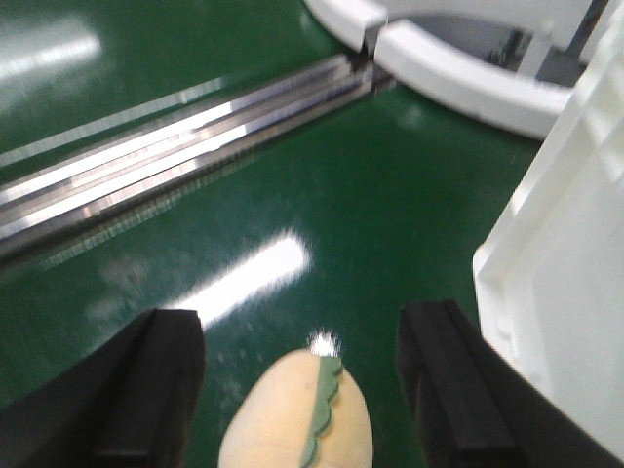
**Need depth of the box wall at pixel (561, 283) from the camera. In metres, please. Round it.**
Roughly 0.27 m from the viewpoint.

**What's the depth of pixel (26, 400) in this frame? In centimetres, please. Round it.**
It's about 7 cm away.

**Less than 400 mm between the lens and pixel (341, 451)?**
yes

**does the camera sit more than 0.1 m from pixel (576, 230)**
yes

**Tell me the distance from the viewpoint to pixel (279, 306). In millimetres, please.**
Close to 353 mm.

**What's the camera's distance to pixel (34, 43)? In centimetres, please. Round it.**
The camera is 54 cm from pixel (34, 43).

